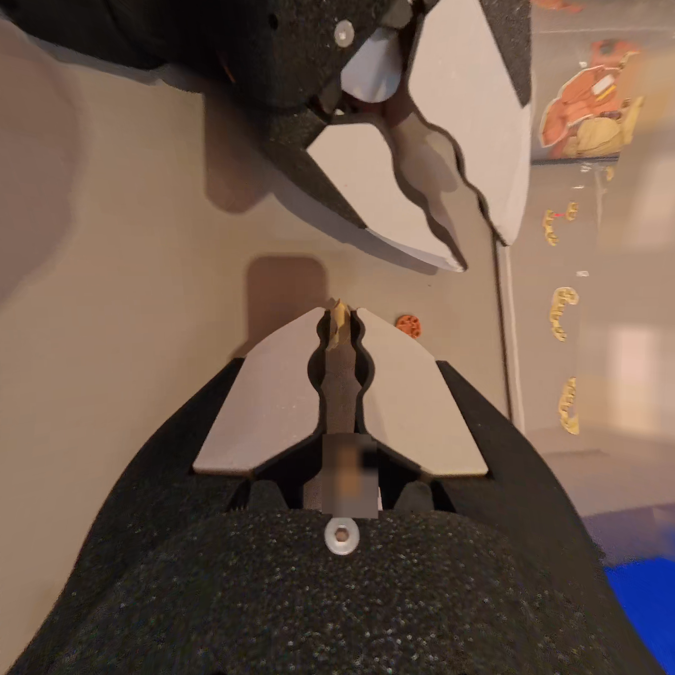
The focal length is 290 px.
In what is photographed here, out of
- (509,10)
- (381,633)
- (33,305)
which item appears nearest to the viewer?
(381,633)

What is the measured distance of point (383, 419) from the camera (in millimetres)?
76

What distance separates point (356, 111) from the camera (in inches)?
5.30

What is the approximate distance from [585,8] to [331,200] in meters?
0.217

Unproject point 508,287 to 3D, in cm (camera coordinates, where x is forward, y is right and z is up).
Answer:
(18.0, 10.7, 3.1)

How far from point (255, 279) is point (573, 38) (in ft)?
0.728

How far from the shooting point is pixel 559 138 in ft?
0.520

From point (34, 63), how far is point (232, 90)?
118mm

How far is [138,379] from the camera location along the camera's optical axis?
174 mm

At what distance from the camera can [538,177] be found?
0.182 meters

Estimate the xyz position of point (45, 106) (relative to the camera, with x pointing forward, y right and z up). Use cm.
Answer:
(17.7, -17.5, 14.0)

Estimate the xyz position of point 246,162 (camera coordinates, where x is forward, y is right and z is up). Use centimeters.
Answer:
(18.1, -5.6, 10.9)

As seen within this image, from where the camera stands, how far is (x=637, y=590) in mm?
156

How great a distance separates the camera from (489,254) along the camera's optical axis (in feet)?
0.605

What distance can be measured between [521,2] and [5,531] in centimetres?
32.4

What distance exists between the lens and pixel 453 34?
0.088 meters

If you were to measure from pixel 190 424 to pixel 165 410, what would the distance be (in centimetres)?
12.0

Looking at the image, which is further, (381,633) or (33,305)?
(33,305)

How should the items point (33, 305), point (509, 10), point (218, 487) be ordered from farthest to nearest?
1. point (33, 305)
2. point (509, 10)
3. point (218, 487)

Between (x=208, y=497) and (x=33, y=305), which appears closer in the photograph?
(x=208, y=497)

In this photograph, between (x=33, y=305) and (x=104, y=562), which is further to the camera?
(x=33, y=305)

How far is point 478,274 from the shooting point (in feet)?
0.602

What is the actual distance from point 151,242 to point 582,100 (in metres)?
0.251
